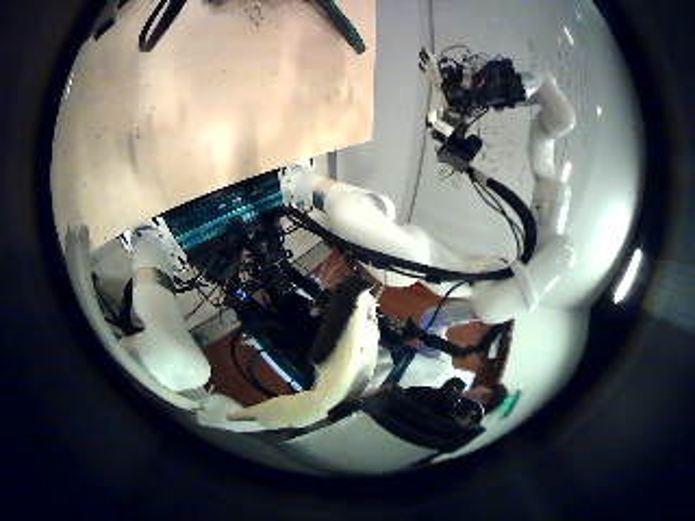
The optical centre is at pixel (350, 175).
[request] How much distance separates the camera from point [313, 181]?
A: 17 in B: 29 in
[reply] A: 17 in
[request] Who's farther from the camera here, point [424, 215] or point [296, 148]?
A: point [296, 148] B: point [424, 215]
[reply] B: point [424, 215]
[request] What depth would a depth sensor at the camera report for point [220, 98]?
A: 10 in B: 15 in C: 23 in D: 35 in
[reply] A: 10 in
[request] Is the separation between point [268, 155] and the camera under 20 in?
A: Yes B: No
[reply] A: Yes
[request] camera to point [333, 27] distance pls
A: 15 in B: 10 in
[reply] A: 15 in
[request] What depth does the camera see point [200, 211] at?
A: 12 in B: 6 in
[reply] A: 12 in
